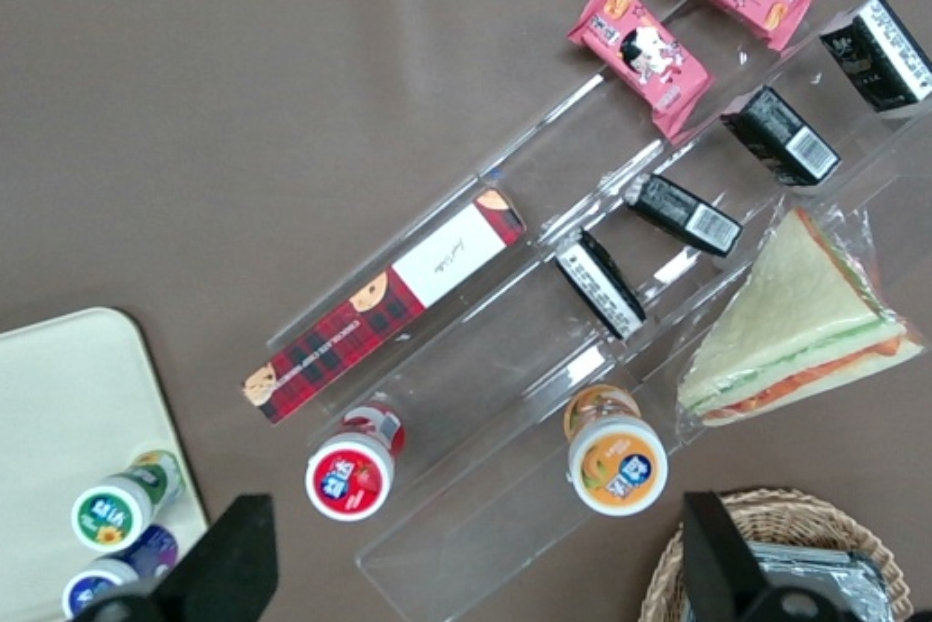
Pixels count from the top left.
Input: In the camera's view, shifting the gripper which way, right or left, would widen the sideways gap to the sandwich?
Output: left
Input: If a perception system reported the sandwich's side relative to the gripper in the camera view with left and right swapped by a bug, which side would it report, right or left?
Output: left
